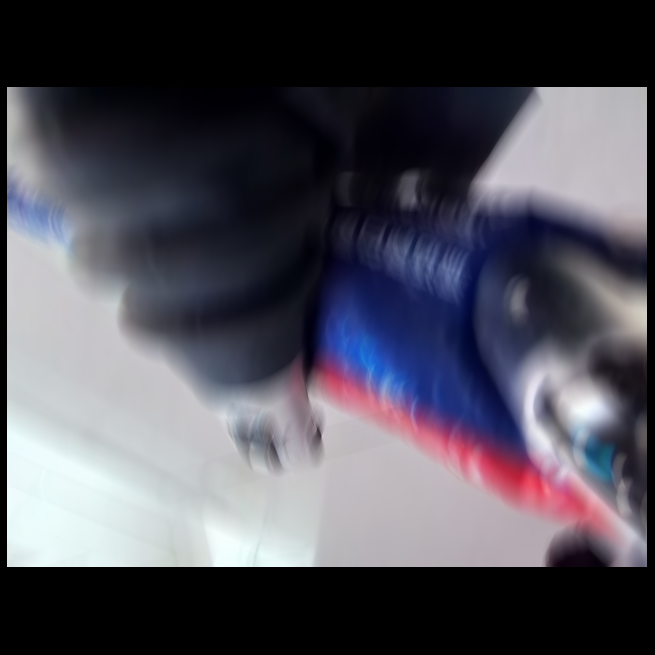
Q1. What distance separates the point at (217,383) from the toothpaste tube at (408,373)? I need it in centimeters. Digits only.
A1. 4.7

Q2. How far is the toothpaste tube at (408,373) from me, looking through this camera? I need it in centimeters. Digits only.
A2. 7.4

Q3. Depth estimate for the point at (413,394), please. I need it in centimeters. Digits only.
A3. 7.4

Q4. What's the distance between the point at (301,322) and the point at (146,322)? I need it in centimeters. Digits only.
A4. 3.4

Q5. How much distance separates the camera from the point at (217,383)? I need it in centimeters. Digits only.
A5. 7.5

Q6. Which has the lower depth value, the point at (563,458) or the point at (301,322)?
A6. point at (563,458)

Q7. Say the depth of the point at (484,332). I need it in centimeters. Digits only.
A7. 6.3

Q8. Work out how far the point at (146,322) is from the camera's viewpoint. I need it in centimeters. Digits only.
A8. 6.3

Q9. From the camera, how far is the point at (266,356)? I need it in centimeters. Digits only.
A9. 7.2

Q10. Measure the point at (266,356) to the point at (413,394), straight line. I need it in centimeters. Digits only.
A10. 3.7

